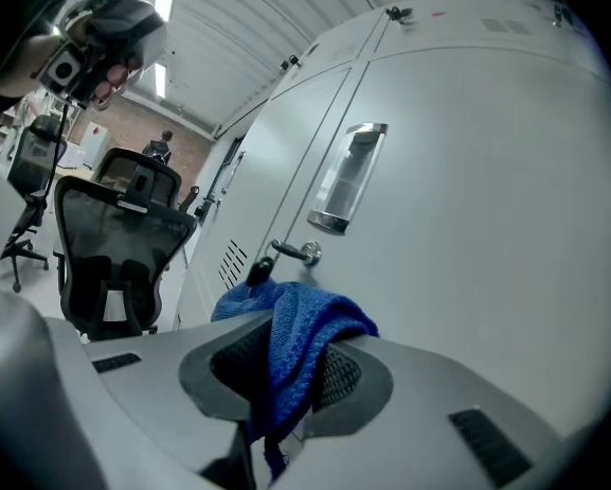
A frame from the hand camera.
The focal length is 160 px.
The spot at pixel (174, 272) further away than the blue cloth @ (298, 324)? yes
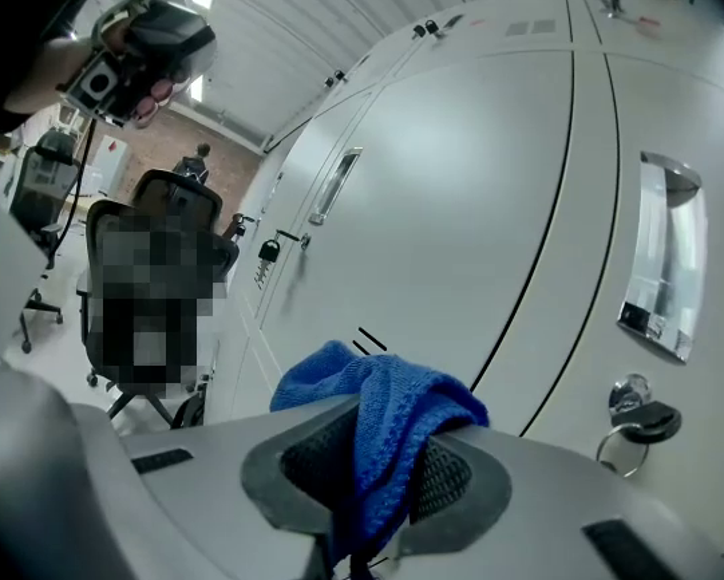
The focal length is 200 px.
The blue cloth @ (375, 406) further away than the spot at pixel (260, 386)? no
